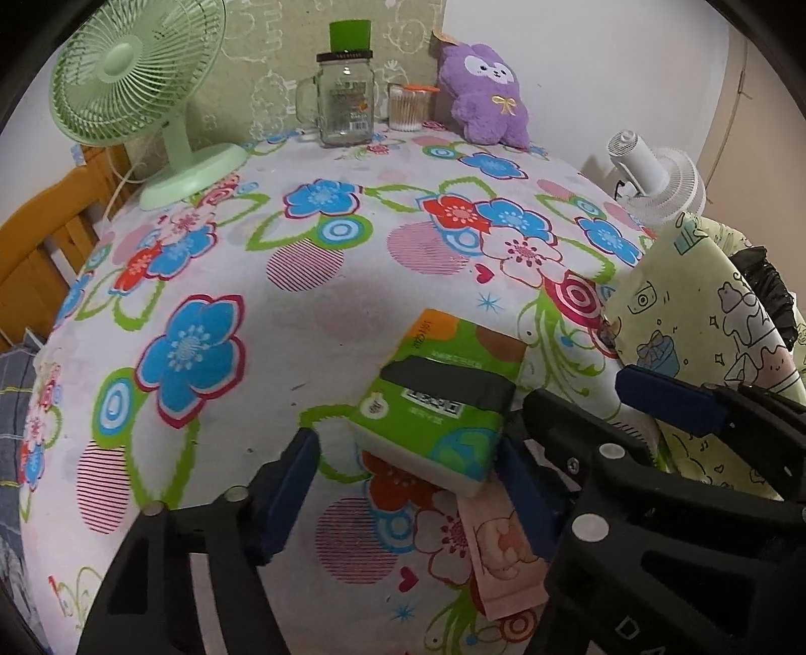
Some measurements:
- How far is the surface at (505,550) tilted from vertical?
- 88 degrees
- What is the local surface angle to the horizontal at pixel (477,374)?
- 11 degrees
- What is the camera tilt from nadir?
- 39 degrees
